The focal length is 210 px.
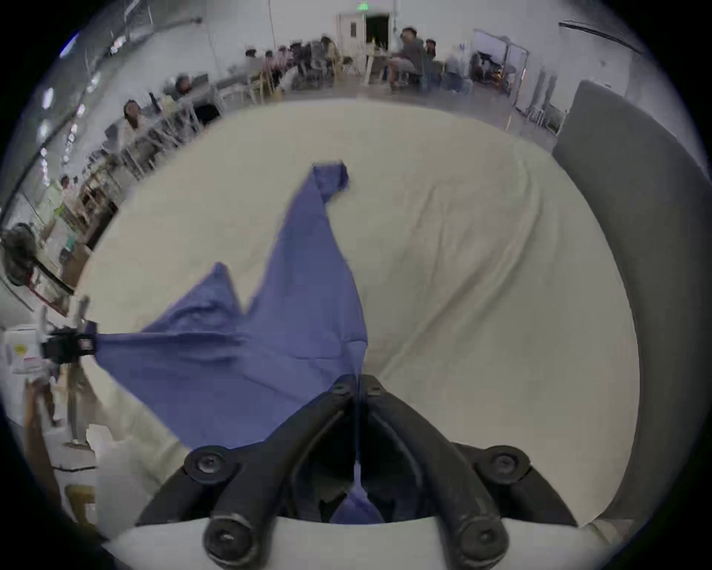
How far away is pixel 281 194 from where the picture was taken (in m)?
0.400

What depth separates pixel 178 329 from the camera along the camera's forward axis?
9.94 inches

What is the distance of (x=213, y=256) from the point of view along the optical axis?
13.15 inches

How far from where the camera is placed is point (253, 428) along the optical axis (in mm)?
192

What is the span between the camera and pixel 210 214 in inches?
15.50

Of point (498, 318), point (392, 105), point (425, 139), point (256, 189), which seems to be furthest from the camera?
point (392, 105)

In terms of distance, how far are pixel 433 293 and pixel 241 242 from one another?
33.5 cm

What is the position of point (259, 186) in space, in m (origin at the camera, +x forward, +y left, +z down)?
(0.425, 0.225, -0.232)

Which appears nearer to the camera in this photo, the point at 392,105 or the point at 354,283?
the point at 354,283

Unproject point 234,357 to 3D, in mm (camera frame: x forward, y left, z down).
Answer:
(231, 156, 92)

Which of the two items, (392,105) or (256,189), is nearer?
(256,189)

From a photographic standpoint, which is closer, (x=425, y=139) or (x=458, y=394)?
(x=458, y=394)

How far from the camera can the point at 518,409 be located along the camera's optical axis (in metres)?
0.195

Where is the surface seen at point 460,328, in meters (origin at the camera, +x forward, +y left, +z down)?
(0.256, -0.139, 0.058)

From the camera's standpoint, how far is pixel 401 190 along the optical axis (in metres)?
0.388

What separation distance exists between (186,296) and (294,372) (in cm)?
25.1

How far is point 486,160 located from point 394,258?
0.485 m

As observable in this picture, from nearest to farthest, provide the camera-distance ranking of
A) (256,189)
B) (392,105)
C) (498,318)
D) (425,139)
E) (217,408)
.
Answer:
(217,408) → (498,318) → (256,189) → (425,139) → (392,105)

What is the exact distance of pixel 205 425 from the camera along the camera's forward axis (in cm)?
19.3

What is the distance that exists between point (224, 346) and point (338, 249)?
21.8 centimetres

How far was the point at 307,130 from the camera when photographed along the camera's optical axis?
572 millimetres

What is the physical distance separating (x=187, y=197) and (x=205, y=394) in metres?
0.545

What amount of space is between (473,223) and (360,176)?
0.252 m
